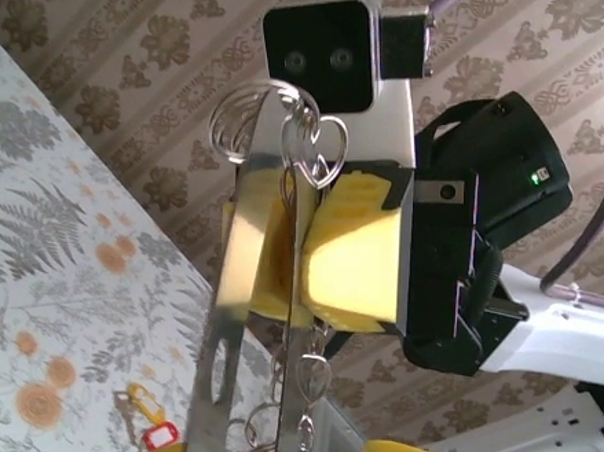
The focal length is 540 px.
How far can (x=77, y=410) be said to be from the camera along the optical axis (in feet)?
1.434

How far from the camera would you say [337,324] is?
0.168 meters

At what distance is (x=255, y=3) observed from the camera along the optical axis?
679mm

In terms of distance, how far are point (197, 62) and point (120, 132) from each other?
150 millimetres

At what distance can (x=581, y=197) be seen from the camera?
0.712 metres

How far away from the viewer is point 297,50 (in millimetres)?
209

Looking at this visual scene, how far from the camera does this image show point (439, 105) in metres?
0.695

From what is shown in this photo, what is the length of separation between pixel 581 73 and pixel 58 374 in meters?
0.662

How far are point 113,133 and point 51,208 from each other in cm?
21.5

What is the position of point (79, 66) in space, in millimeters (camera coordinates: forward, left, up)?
(729, 303, 216)

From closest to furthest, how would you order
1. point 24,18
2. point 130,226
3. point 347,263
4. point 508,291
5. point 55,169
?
point 347,263, point 508,291, point 55,169, point 130,226, point 24,18

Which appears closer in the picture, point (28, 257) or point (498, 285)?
point (498, 285)

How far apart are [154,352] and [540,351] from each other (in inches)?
15.10

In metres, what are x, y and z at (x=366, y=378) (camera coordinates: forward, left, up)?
(0.834, -0.101, -0.241)

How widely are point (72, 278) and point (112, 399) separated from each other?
13.3 centimetres

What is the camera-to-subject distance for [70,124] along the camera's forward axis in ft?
2.482

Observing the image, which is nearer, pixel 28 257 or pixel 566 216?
pixel 28 257

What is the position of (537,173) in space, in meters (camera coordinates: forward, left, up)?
(0.267, -0.113, 0.025)

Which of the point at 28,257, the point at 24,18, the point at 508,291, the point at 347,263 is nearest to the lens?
the point at 347,263

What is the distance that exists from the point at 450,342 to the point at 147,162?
1.866 ft

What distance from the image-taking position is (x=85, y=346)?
1.606 ft

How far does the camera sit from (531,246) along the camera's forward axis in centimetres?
73.9

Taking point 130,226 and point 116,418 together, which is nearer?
point 116,418
